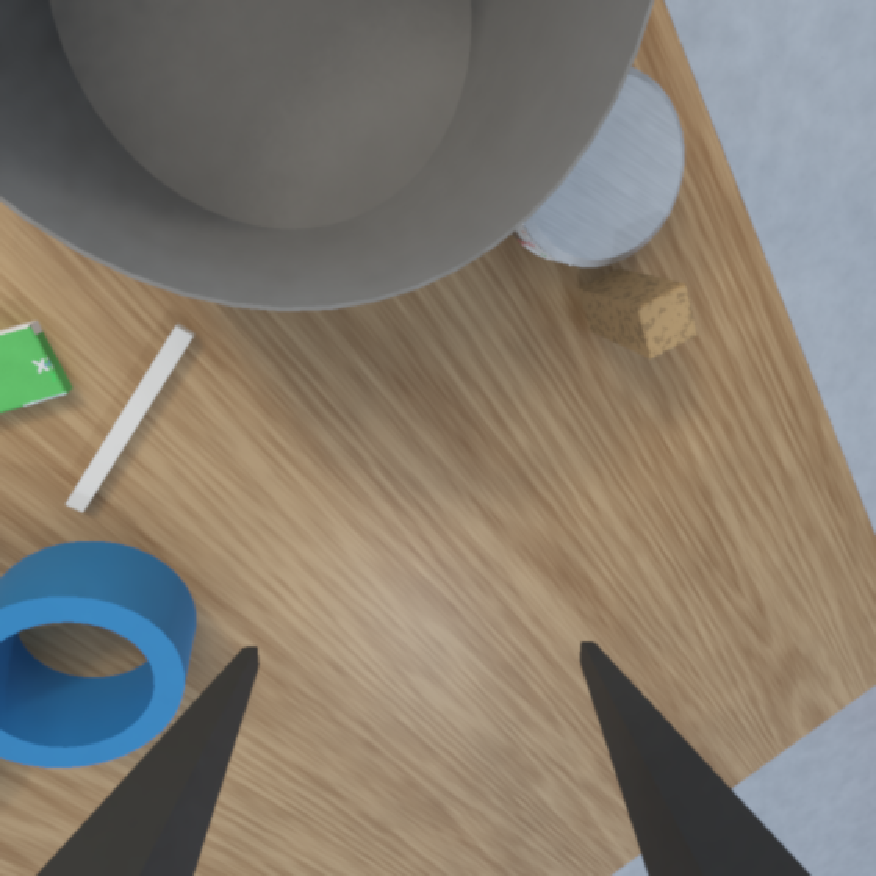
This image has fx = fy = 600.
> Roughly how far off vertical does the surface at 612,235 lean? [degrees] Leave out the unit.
90
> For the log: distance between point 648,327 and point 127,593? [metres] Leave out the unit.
0.275
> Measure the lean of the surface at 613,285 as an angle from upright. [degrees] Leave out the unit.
0
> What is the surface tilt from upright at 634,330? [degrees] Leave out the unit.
0
